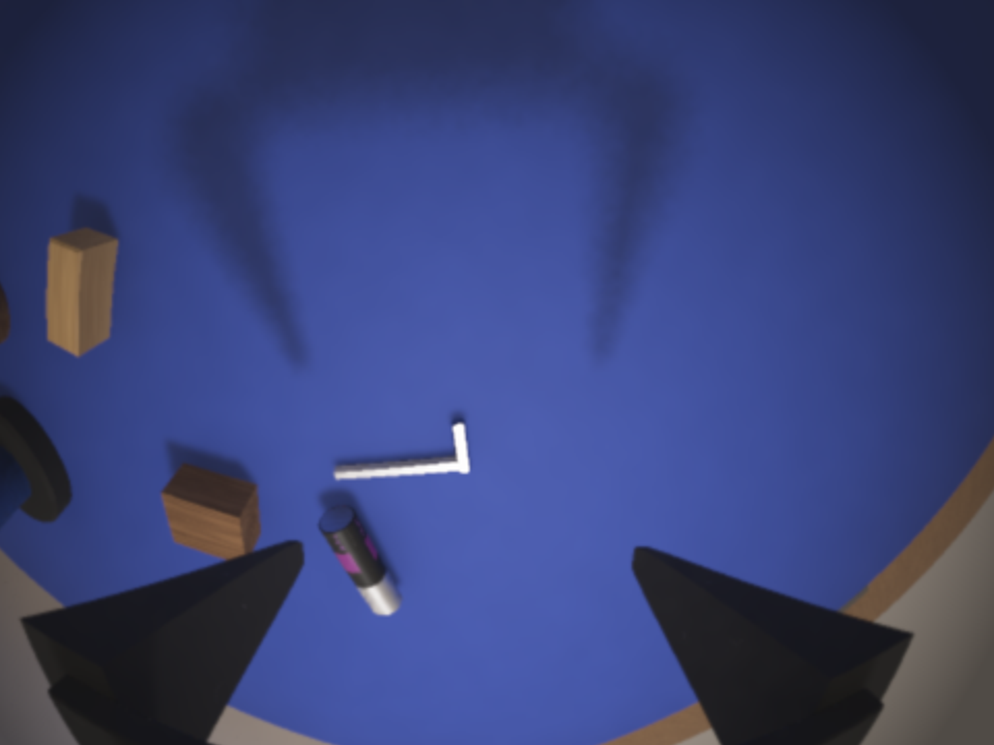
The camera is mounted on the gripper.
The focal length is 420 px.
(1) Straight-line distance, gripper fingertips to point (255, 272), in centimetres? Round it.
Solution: approx. 12 centimetres
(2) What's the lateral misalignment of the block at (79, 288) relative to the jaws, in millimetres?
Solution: 146 millimetres to the left
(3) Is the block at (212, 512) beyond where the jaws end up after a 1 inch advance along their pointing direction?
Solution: yes
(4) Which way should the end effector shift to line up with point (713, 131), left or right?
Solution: right
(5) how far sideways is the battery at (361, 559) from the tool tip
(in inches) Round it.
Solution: 2 inches to the left
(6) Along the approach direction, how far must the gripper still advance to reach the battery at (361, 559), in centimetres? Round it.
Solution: approx. 6 centimetres
